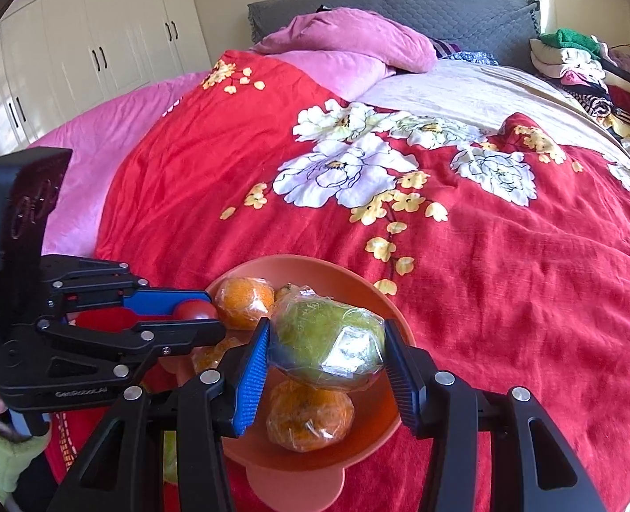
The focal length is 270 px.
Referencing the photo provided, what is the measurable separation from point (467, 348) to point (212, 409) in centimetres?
14.1

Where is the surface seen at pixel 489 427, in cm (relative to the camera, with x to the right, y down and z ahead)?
(5.4, 5.3, 5.9)

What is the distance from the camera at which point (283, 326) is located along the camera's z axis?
0.102m

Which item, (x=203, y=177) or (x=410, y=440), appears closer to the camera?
(x=410, y=440)

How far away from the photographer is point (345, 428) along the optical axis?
10.8 centimetres

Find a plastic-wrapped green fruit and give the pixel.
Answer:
(327, 342)

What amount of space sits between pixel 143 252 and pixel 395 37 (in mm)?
886

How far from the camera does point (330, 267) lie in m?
0.181

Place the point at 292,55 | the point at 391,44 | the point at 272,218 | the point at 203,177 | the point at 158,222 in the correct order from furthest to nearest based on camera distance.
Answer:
1. the point at 391,44
2. the point at 292,55
3. the point at 203,177
4. the point at 158,222
5. the point at 272,218

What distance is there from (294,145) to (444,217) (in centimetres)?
25.2

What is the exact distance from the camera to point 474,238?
18.3cm

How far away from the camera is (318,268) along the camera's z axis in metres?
0.185

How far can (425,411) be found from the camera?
6.5cm

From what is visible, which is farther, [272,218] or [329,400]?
[272,218]

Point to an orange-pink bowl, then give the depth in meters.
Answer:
(312,263), 0.188 meters

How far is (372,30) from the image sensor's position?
0.599m

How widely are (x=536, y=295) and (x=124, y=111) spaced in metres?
0.575

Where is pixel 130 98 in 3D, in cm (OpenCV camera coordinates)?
(-32.7, -27.6, 33.3)

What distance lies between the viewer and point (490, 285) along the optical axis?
0.155 m
